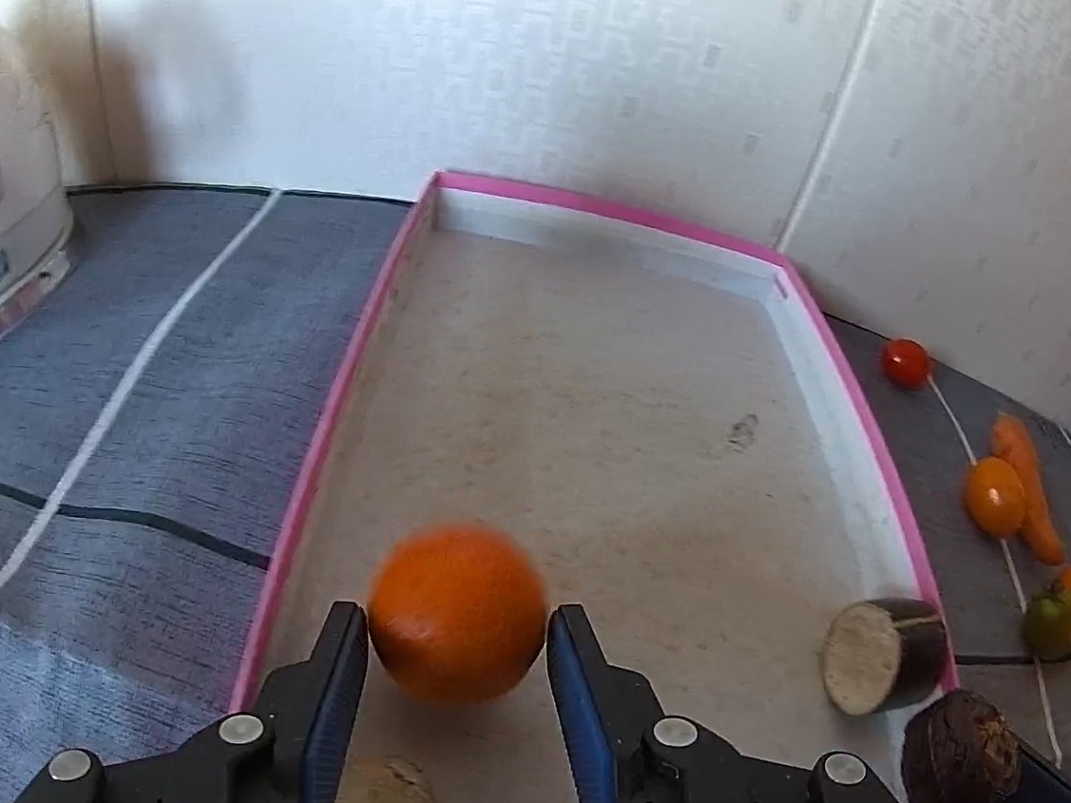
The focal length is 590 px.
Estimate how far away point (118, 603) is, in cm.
13.1
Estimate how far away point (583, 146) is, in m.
0.246
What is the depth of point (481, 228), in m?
0.268
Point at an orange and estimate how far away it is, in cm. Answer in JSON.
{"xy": [456, 598], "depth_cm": 10.2}
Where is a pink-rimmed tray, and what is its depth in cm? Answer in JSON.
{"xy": [636, 391], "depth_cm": 21.3}
